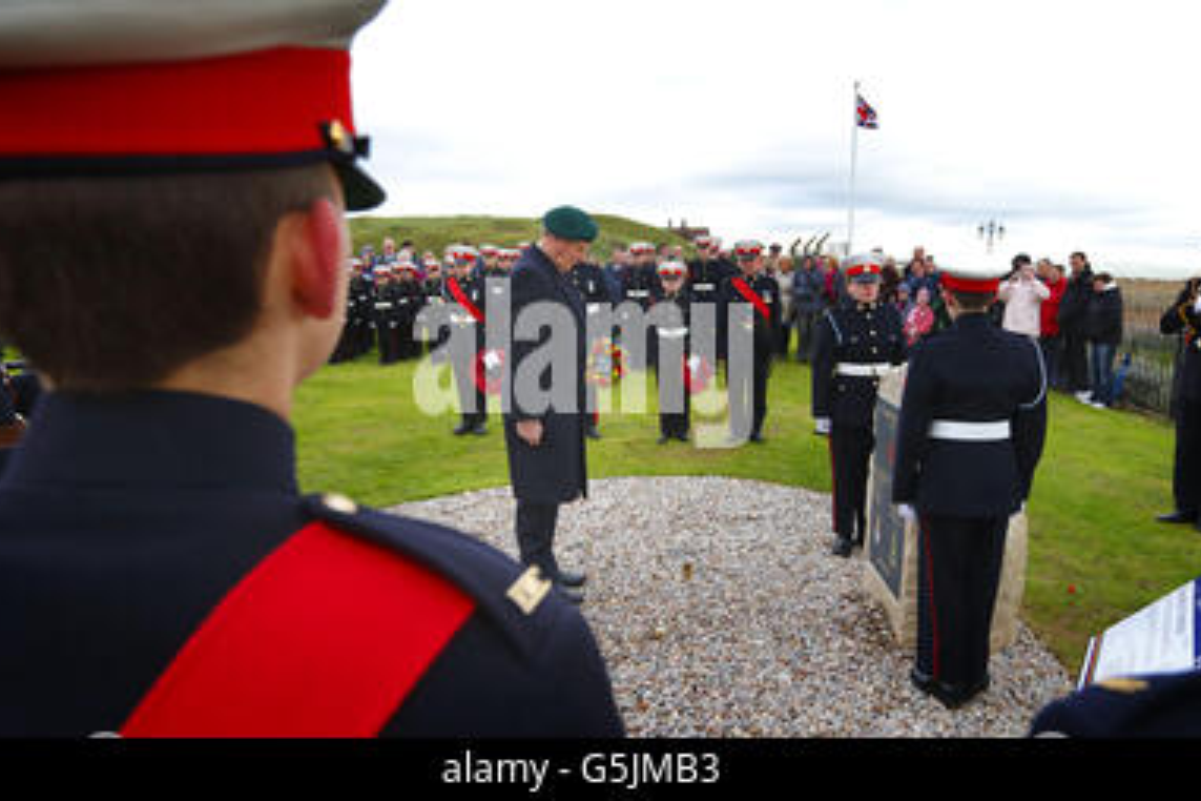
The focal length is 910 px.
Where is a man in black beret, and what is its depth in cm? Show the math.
Pixel: (565, 405)
Endpoints: (546, 578), (556, 209)
Apparent span = √((556 - 546)² + (578 - 209)²) = 369 px
Physical span ≈ 180.1 cm
Depth = focal length × physical span / apparent span = 910 × 180.1 / 369 = 444.1 cm
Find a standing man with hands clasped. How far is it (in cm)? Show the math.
Pixel: (966, 474)
Endpoints: (947, 704), (985, 269)
Apparent span = √((985 - 947)² + (704 - 269)²) = 437 px
Physical span ≈ 170.1 cm
Depth = focal length × physical span / apparent span = 910 × 170.1 / 437 = 354.2 cm
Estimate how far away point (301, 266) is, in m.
1.22
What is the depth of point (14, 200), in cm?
112.7
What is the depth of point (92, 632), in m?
1.12
